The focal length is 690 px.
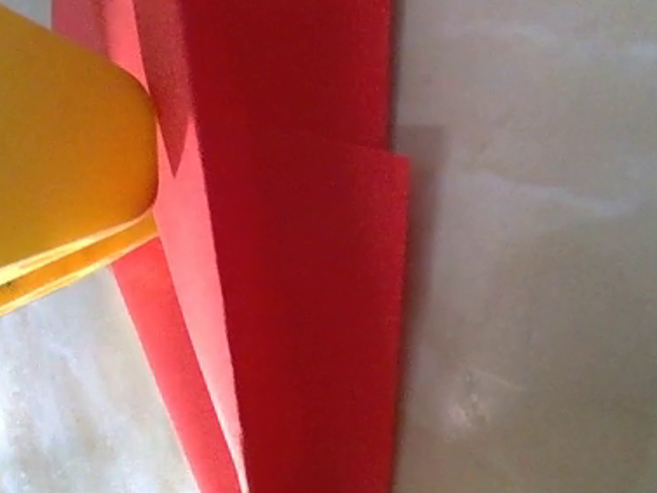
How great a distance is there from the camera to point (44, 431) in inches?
7.09

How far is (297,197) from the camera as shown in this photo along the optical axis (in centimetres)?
7.7

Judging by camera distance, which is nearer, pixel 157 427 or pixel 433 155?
pixel 433 155

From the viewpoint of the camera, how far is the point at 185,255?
97 mm

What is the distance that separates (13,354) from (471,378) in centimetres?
16.6

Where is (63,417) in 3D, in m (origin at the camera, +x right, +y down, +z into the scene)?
(-0.068, 0.044, 0.168)

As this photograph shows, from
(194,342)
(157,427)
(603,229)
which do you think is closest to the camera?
(603,229)

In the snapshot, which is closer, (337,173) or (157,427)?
(337,173)

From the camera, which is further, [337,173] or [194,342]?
[194,342]

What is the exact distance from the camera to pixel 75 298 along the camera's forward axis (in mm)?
152

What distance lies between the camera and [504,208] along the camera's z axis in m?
0.068

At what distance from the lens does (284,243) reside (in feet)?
0.257

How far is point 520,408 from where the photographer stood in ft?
0.222

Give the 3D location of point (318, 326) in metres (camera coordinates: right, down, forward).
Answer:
(-0.001, 0.009, 0.079)

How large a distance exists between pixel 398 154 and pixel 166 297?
0.054 metres

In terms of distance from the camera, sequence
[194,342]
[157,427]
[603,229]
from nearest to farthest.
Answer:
[603,229]
[194,342]
[157,427]

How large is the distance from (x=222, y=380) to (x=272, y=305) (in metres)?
0.026

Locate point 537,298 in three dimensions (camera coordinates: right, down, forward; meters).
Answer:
(0.019, 0.005, 0.066)

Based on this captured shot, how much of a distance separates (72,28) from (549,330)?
0.111 meters

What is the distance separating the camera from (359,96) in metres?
0.075

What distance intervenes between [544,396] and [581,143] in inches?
0.92

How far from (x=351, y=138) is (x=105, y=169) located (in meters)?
0.027

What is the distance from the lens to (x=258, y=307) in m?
0.080
